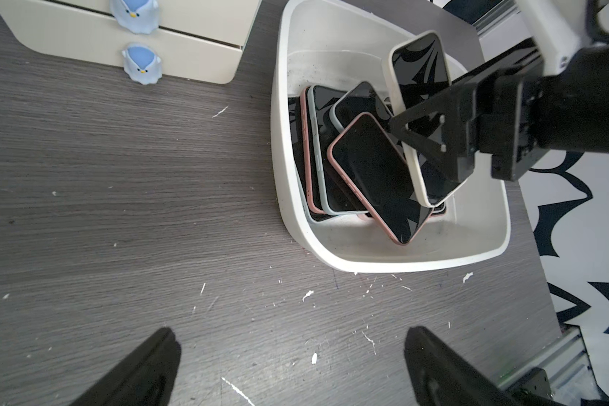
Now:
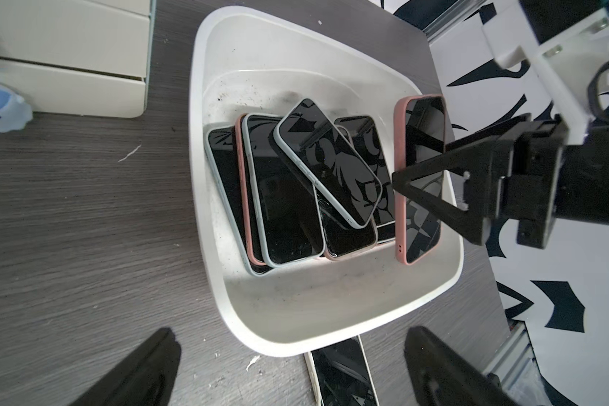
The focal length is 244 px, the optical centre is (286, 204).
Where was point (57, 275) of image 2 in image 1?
[171, 195]
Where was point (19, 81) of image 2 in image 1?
[160, 47]
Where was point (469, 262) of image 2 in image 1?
[515, 253]
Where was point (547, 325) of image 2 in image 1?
[606, 330]
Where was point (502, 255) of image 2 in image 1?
[555, 254]
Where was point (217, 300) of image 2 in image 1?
[296, 213]
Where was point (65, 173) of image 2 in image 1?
[177, 121]
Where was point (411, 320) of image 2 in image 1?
[450, 295]
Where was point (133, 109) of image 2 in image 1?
[227, 74]
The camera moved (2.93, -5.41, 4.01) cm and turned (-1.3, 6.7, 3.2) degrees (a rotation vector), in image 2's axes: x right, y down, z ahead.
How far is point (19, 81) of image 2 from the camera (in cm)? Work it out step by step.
Same point in image 1: (160, 47)
Lens distortion: small, but non-square pixels can throw off triangulation
Depth by eye ≈ 15.6 cm
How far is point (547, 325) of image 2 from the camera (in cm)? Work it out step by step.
Same point in image 1: (606, 330)
Lens distortion: small, but non-square pixels can throw off triangulation
Depth by eye ≈ 54.1 cm
